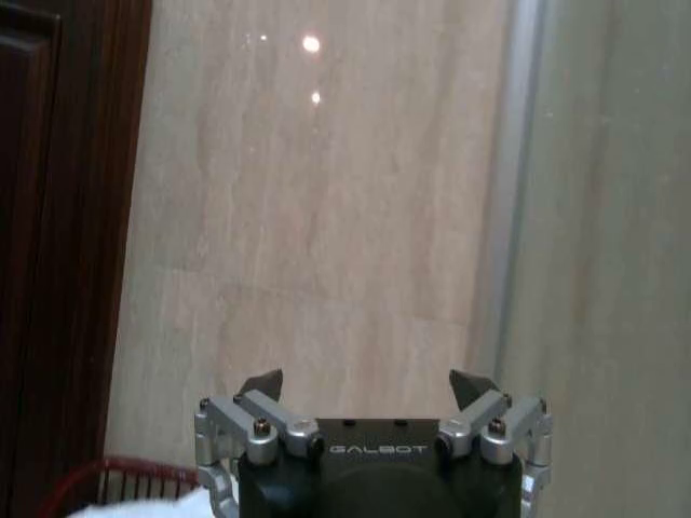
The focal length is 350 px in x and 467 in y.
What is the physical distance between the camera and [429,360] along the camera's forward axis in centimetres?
51.8

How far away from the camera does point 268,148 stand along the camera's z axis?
0.504 meters

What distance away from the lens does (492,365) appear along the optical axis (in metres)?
0.488

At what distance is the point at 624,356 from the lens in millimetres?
547

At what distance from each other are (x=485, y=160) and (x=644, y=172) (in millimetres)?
264

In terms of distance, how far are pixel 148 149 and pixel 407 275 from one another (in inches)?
15.61

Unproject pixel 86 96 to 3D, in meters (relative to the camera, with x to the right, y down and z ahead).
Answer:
(-0.438, -0.207, 0.576)

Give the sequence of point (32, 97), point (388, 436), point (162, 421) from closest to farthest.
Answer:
1. point (388, 436)
2. point (162, 421)
3. point (32, 97)

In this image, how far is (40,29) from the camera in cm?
57.3

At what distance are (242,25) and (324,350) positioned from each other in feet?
1.219

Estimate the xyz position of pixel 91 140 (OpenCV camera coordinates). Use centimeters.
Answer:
(-35.6, -12.6, 47.6)

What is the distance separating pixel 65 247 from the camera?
1.895 feet

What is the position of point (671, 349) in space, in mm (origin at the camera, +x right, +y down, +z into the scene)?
(512, 104, 553)

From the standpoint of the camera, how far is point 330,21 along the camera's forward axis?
0.510 metres

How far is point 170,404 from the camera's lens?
1.620ft

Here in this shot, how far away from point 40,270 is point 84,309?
19.1 cm

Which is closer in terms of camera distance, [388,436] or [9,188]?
[388,436]

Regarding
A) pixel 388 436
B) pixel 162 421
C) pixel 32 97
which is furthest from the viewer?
pixel 32 97

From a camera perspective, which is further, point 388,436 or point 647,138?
point 647,138

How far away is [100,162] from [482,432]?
21.28 inches

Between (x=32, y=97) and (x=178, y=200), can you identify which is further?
(x=32, y=97)

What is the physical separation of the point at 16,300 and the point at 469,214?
0.743 metres

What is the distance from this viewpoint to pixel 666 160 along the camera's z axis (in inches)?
21.87
